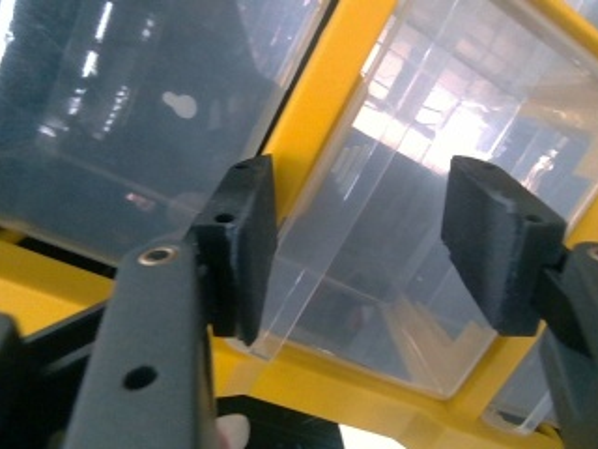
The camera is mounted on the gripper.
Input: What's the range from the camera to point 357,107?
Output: 10.1 cm
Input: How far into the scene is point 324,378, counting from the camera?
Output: 12.1 cm
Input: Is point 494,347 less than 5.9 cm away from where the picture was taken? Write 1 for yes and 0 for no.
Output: 0
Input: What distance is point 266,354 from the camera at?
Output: 11.1 cm
